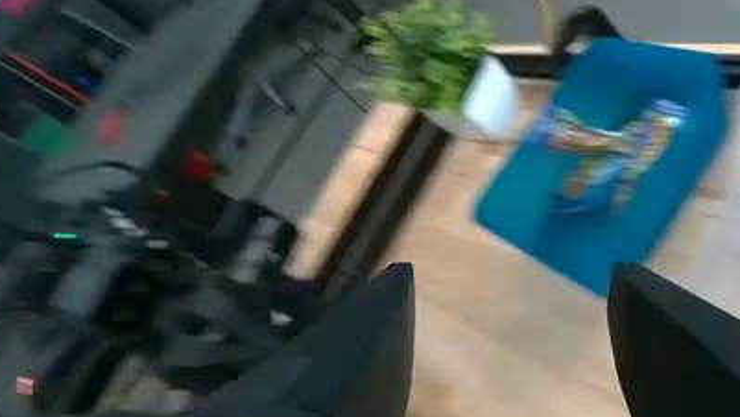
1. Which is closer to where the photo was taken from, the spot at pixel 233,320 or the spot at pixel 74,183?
spot at pixel 233,320
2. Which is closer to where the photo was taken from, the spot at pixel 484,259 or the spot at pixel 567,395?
spot at pixel 567,395
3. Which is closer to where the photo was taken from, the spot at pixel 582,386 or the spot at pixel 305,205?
spot at pixel 582,386
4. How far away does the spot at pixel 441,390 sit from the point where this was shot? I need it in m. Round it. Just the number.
0.50
